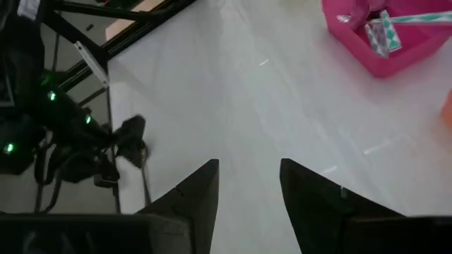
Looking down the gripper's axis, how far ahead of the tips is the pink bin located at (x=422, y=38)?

Approximately 29 centimeters.

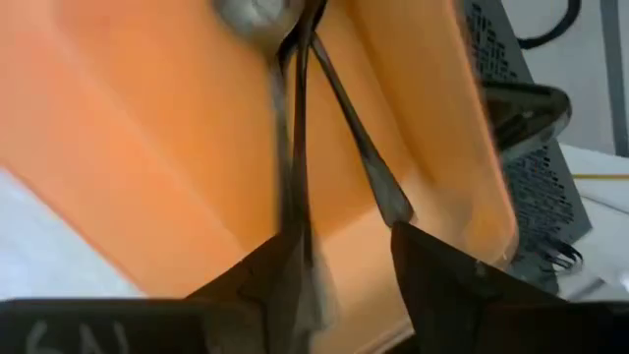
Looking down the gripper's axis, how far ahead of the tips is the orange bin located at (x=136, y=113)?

Approximately 4 centimeters.

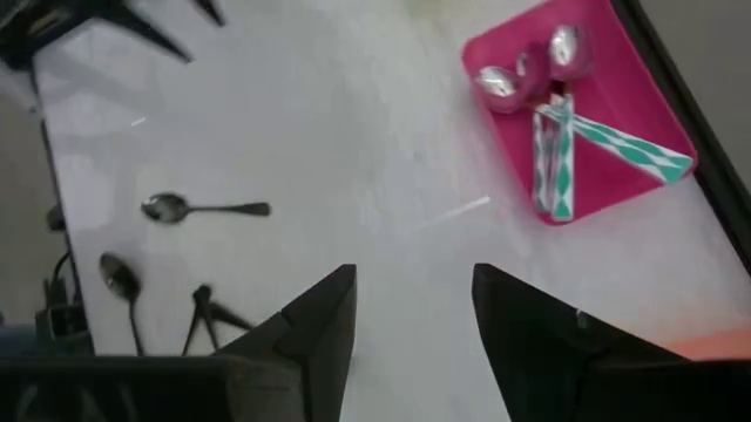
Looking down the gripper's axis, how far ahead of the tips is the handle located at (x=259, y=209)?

Approximately 33 centimeters.

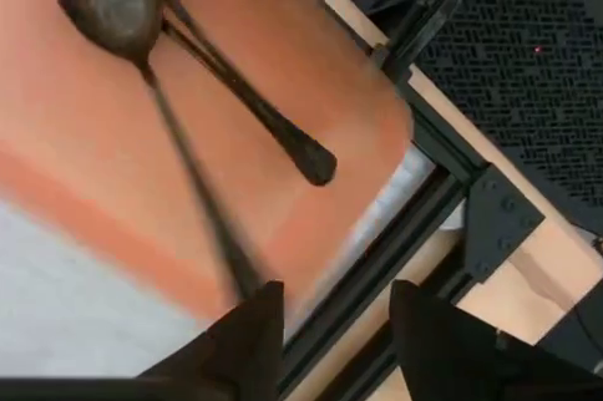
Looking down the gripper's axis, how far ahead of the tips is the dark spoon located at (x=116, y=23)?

Approximately 11 centimeters.

